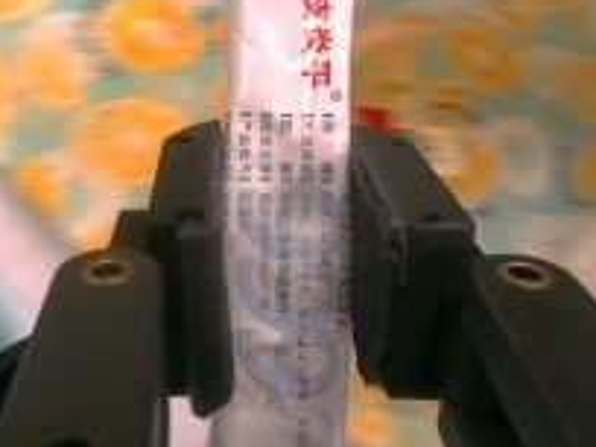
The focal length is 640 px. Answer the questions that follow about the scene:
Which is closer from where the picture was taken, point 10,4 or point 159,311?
point 159,311

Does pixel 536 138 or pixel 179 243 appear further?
pixel 536 138

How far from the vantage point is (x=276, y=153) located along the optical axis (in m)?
0.100

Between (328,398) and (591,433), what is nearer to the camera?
(591,433)

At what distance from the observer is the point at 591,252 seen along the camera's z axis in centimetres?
30.7

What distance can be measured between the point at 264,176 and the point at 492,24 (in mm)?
304

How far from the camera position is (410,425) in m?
0.251

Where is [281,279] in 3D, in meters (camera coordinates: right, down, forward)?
(-0.003, 0.009, 0.099)

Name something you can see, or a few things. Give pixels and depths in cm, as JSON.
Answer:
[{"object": "white ointment tube", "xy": [284, 65], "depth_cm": 9.9}]

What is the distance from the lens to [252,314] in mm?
99

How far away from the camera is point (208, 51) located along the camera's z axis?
0.297m

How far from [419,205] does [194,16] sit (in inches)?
9.67

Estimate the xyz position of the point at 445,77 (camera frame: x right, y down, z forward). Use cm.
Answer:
(7.5, -7.5, 33.7)

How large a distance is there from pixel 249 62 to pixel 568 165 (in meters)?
0.273

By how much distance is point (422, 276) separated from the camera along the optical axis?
8.4 cm

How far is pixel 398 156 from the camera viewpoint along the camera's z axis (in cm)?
10.2

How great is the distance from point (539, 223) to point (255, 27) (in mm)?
246

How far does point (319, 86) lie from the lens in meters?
0.101
